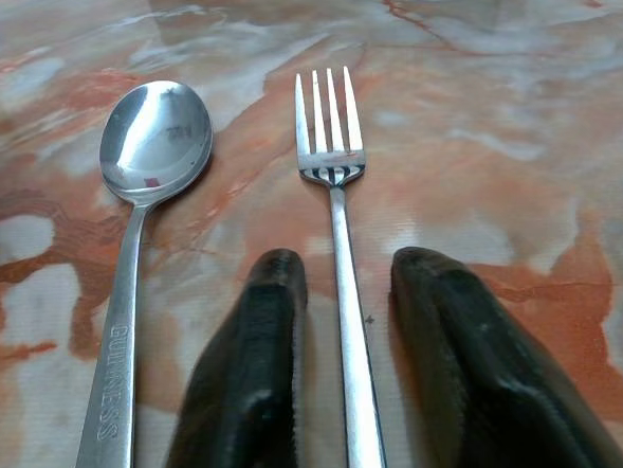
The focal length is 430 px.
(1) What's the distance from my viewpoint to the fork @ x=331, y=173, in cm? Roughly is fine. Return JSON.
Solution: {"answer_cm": 15}
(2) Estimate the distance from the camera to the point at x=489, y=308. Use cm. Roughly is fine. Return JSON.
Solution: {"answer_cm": 8}
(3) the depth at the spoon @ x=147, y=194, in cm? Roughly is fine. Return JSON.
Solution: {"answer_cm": 14}
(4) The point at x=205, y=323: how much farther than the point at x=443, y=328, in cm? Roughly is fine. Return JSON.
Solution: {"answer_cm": 3}
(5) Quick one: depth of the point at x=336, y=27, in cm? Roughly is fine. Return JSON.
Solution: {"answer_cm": 24}
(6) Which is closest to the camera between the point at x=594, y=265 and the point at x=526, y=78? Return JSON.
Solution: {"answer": "point at x=594, y=265"}
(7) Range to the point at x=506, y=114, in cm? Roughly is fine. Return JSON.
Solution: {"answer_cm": 17}
